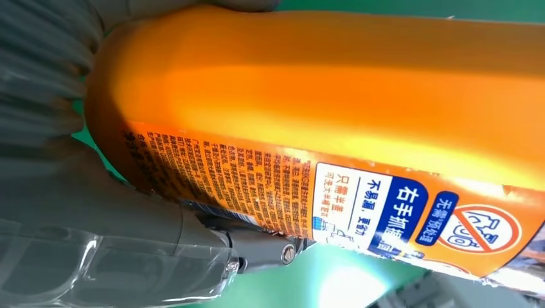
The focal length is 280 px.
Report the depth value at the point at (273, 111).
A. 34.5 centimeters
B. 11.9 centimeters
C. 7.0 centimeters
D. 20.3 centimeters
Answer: C
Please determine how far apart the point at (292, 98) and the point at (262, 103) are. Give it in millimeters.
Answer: 8 millimeters
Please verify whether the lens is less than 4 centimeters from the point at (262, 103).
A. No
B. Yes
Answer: A
